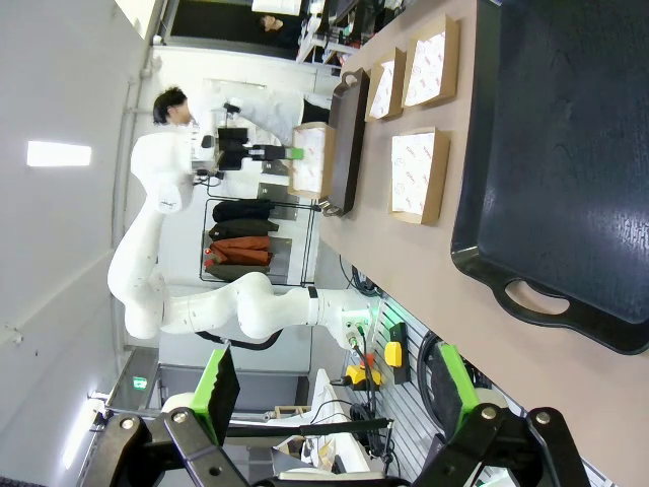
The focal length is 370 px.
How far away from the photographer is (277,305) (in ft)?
3.367

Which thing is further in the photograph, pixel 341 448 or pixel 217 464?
pixel 341 448

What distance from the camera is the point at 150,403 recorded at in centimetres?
377.6

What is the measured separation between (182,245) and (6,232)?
2616 millimetres

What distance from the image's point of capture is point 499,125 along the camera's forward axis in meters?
0.387

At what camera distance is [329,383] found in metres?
1.262

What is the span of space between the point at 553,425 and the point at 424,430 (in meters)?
0.758

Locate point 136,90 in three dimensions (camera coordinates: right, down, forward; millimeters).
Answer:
(-2212, -1874, 3636)

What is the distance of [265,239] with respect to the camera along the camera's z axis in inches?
168.16

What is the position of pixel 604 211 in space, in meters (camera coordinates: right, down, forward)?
(0.237, -0.033, 0.248)

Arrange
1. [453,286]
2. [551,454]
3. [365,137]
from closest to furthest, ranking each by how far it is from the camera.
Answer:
[551,454]
[453,286]
[365,137]

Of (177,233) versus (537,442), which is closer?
(537,442)

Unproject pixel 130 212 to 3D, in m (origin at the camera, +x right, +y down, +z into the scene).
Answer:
(-2.335, -0.459, 3.974)

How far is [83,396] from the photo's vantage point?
2.764 meters

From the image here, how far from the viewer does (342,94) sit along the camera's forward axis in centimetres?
107.2

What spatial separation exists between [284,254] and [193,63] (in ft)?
8.671

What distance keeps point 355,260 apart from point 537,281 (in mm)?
556

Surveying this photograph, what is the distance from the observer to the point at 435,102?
55.0cm

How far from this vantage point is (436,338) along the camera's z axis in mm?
731

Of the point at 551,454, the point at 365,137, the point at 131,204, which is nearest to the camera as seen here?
the point at 551,454

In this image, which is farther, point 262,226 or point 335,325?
point 262,226

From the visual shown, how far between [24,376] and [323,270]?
3.246 metres

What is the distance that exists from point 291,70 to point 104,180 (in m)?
2.516
